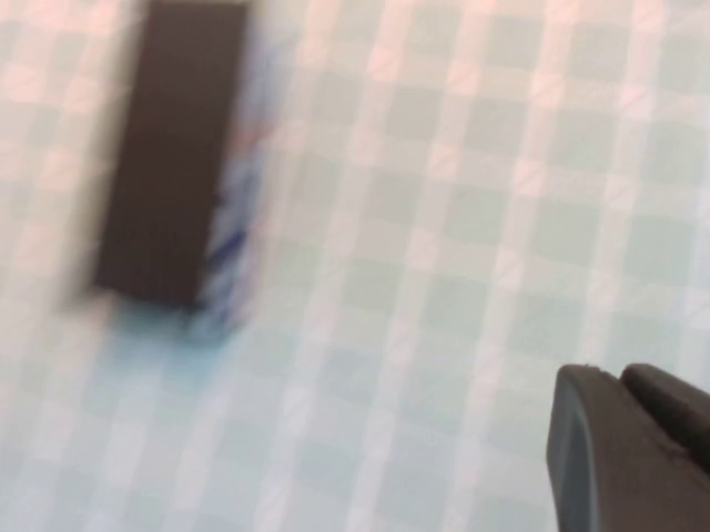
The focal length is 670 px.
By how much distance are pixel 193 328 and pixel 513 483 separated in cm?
16.7

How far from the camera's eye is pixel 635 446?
8.6cm

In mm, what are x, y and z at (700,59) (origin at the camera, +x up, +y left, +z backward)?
(98, -158, -305)

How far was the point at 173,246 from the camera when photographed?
0.307 meters

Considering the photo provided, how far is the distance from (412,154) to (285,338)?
10.9 centimetres

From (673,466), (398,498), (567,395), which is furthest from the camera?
(398,498)

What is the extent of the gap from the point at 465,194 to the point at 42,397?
0.782ft

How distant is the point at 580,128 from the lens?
0.311m

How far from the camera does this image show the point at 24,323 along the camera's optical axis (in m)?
0.359

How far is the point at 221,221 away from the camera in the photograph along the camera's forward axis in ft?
1.013

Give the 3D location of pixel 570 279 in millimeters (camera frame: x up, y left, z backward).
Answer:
(-2, -97, -298)

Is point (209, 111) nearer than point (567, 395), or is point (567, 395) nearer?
point (567, 395)

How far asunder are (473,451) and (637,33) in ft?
0.679

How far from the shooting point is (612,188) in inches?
11.88

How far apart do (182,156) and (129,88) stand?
0.044m

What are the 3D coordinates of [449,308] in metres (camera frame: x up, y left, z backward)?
(-0.015, -0.046, -0.308)

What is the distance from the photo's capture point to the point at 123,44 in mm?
379

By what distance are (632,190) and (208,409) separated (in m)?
0.222

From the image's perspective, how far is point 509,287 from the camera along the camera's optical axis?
0.997ft

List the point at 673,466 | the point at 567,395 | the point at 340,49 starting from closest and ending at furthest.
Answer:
the point at 673,466 → the point at 567,395 → the point at 340,49

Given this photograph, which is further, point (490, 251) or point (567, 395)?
point (490, 251)

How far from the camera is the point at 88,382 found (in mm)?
344

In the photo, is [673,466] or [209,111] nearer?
[673,466]
